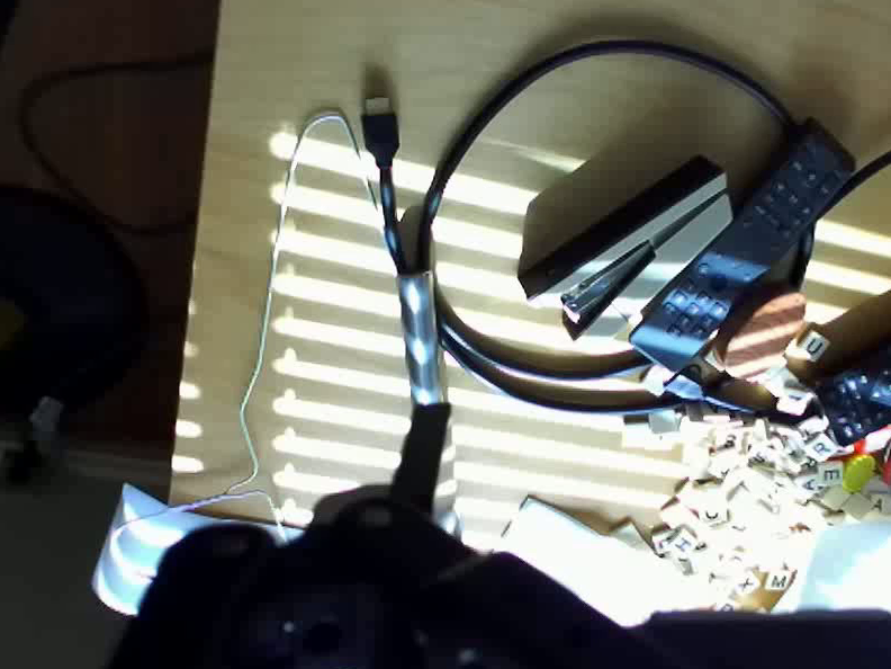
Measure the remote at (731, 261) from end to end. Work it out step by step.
Real size ~ 17.7 cm
Edges: (649, 357), (836, 141)
Size in the image = sqrt((836 - 649)**2 + (357 - 141)**2) = 286 px
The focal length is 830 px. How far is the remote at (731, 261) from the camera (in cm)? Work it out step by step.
Depth = focal length * real size / size in the image = 830 * 17.7 / 286 = 51.4 cm
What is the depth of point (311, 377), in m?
0.543
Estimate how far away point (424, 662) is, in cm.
9.8
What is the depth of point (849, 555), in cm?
65.1
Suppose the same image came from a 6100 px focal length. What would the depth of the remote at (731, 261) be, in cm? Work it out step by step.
Depth = focal length * real size / size in the image = 6100 * 17.7 / 286 = 377.5 cm
